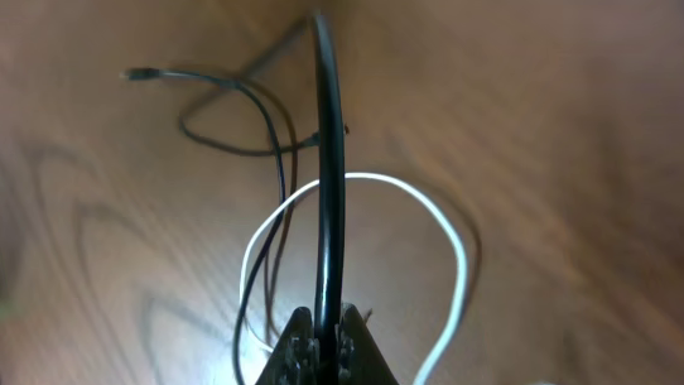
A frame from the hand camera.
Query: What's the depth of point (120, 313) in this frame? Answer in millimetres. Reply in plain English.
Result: Relative to the camera, point (120, 313) sits at a depth of 324 millimetres.
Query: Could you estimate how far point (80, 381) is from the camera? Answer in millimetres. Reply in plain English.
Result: Measured from the camera, point (80, 381) is 318 millimetres away.
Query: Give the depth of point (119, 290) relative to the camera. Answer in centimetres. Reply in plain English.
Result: Measured from the camera, point (119, 290) is 32.9 centimetres away.
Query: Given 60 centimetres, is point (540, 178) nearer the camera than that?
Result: Yes
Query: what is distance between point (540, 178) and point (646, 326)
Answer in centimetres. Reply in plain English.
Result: Point (540, 178) and point (646, 326) are 10.3 centimetres apart.
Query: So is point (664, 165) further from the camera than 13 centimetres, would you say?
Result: Yes
